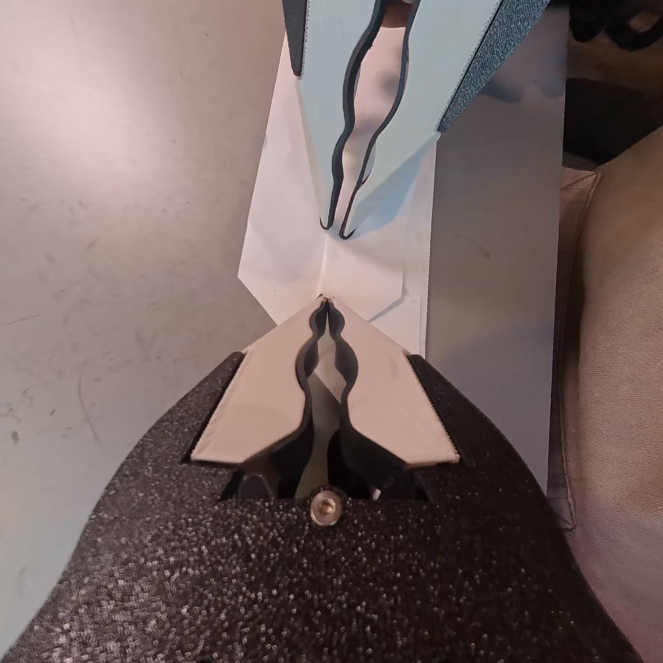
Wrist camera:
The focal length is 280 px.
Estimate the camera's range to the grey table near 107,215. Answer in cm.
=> About 14.8 cm from the camera.
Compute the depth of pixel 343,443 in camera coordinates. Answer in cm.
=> Pixel 343,443 sits about 8.0 cm away.
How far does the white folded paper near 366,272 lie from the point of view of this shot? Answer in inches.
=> About 6.4 in.
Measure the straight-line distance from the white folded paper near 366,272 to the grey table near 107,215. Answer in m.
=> My estimate is 0.143 m.
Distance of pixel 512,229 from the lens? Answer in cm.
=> Depth: 18.1 cm.
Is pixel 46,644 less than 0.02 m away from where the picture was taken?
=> no
